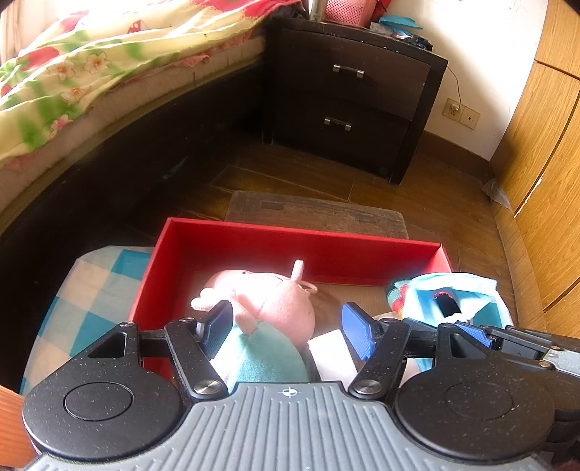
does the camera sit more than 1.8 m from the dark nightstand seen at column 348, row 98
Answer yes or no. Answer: No
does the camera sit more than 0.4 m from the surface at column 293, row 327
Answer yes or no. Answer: No
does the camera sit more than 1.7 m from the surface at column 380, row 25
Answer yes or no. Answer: No
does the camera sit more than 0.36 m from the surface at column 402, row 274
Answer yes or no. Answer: No
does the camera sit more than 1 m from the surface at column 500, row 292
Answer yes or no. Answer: No
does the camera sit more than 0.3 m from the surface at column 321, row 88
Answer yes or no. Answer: Yes
